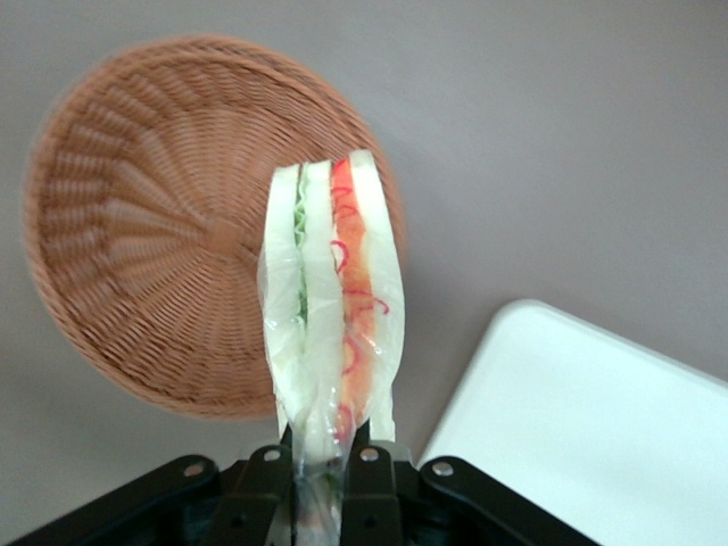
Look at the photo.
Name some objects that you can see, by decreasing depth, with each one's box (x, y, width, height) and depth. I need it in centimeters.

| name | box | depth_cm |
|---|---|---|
| white tray | [422, 300, 306, 246] | 42.1 |
| brown wicker basket | [25, 36, 379, 383] | 37.0 |

